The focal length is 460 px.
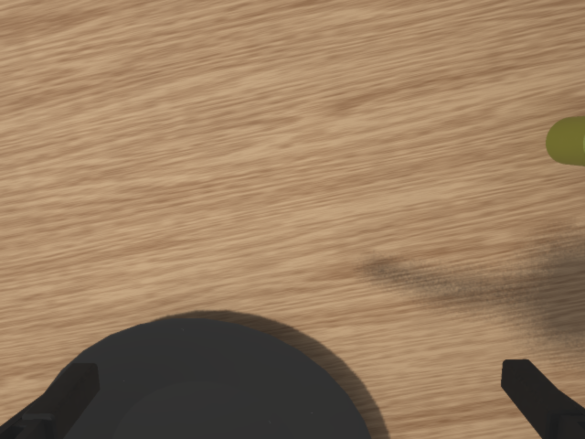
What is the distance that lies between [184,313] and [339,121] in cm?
14.9

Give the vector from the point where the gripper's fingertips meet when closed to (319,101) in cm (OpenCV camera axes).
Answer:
(1.3, -10.7, 13.5)

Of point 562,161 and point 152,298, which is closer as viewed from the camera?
point 562,161

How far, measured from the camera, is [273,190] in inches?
10.43

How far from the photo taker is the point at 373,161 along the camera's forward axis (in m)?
0.259

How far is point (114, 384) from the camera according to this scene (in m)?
0.280

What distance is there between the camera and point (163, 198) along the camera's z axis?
0.269 metres

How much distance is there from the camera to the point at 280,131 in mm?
259

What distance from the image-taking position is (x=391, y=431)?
11.34 inches

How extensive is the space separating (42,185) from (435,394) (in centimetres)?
27.1

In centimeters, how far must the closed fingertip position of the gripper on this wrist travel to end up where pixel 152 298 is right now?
18.4

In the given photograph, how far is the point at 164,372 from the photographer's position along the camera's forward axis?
0.920ft

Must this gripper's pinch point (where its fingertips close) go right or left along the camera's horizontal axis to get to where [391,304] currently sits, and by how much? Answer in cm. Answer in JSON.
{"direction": "right", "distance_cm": 5.8}

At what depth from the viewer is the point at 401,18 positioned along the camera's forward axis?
245mm

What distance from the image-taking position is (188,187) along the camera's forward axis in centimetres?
26.7

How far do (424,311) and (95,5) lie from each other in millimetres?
257

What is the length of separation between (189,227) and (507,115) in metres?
0.191

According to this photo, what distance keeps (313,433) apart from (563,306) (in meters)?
0.168

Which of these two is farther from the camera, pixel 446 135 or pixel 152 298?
pixel 152 298

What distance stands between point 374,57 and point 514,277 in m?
0.150

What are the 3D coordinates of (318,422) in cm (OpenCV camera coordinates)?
(1.6, 12.4, 27.7)

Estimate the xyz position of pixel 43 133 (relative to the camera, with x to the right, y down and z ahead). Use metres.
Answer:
(-0.145, -0.050, 0.266)

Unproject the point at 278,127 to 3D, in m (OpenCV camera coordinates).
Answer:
(-0.008, -0.052, 0.258)
